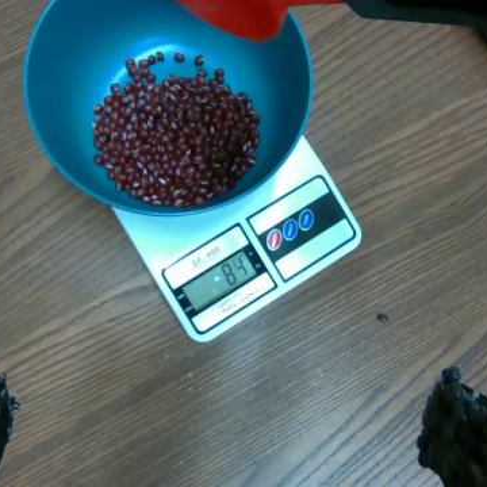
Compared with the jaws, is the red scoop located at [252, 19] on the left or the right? Right.
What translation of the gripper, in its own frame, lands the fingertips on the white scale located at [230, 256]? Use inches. Right: 0.2in, down: 3.0in, forward: 8.5in.
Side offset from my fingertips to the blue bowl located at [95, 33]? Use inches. Left: 3.4in.
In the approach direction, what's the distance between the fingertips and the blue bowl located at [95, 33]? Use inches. 10.0in.
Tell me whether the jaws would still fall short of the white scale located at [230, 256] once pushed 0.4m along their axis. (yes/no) No.
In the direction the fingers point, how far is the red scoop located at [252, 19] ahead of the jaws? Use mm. 147mm.
